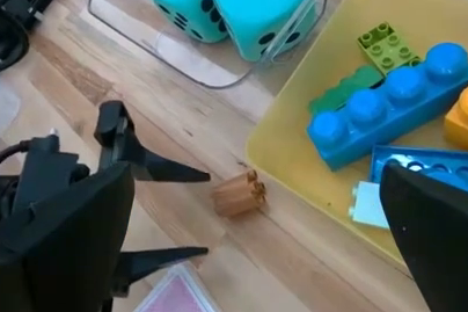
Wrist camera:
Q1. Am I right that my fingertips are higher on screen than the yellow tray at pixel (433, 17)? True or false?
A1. False

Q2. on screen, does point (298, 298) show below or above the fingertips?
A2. Below

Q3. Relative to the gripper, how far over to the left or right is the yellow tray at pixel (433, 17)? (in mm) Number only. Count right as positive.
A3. 158

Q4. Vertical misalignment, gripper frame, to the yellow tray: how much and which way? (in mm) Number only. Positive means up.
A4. 23

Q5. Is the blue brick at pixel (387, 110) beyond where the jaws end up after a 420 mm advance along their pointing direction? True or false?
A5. False

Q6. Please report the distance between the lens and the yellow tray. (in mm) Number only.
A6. 301

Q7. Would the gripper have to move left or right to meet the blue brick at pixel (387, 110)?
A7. right

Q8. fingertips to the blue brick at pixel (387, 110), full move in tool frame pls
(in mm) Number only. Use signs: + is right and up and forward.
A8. [113, -41, 172]

